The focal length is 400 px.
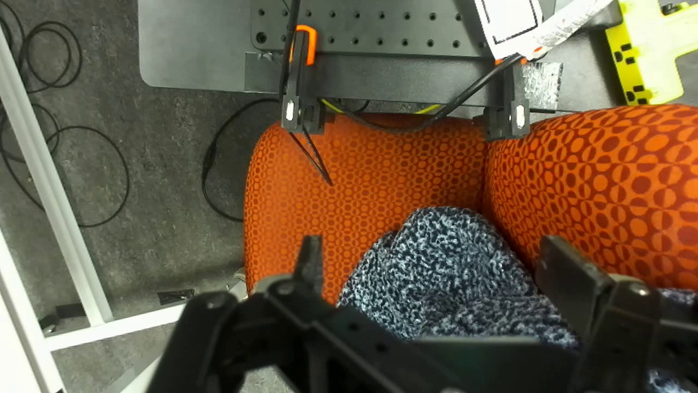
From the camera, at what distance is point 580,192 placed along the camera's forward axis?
312mm

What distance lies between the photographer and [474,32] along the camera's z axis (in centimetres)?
39.5

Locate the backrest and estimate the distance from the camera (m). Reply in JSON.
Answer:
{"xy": [617, 191], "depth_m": 0.280}

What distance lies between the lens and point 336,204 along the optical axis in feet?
2.329

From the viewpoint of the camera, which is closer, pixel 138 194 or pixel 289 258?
pixel 289 258

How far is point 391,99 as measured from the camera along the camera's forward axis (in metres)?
0.433

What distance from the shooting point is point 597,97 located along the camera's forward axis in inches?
15.52

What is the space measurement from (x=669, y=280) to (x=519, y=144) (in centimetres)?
19.1

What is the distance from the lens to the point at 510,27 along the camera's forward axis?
1.201 ft

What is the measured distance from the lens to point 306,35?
0.407 m

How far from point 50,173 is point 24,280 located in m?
0.423

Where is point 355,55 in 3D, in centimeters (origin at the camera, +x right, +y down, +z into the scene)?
(0.5, -15.2, 43.0)

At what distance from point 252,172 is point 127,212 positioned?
0.785 m

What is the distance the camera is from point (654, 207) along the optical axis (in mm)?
257

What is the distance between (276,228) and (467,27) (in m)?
0.494

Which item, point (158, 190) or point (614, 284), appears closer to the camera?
point (614, 284)

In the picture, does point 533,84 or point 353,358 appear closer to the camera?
point 353,358

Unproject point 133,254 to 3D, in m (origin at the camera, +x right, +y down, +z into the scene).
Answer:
(-0.742, 0.197, 1.371)
